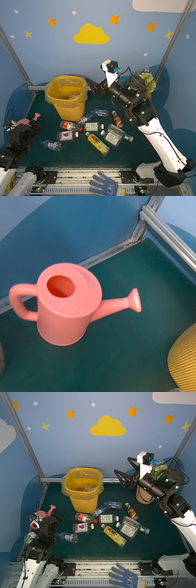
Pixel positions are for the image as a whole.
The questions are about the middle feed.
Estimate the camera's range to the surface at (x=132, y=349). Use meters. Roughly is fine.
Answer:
0.37 m.
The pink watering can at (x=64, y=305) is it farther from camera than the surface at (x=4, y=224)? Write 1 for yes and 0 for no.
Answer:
0
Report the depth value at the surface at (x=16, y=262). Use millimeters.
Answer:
351 mm.
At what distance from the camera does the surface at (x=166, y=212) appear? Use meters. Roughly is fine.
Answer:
0.53 m.
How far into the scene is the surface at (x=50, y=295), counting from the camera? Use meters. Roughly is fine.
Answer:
0.25 m.
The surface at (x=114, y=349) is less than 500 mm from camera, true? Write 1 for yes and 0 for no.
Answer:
1
